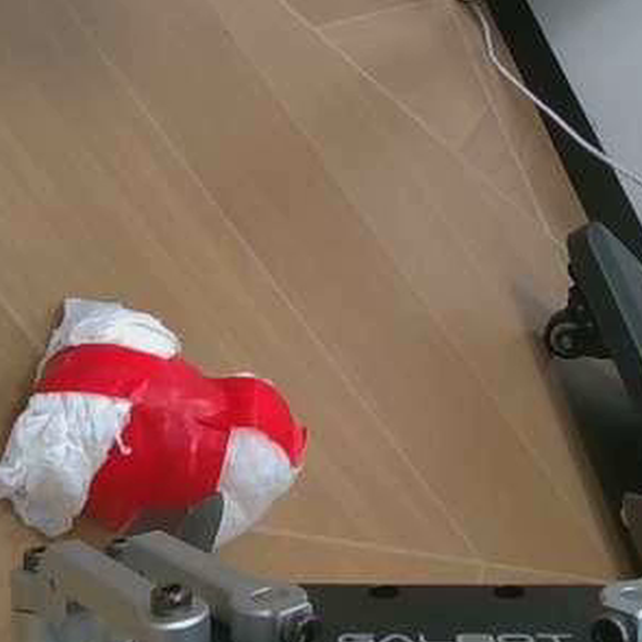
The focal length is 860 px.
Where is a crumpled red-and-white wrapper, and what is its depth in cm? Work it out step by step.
Location: (142, 434)
Opposite edges: (30, 388), (260, 516)
Size in the image = sqrt((260 - 30)^2 + (516 - 388)^2) = 263 px
Actual size: about 7.4 cm
Depth = focal length * actual size / size in the image = 860 * 7.4 / 263 = 24.2 cm
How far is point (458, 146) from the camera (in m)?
0.804
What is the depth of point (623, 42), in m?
1.227
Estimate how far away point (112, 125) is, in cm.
36.3
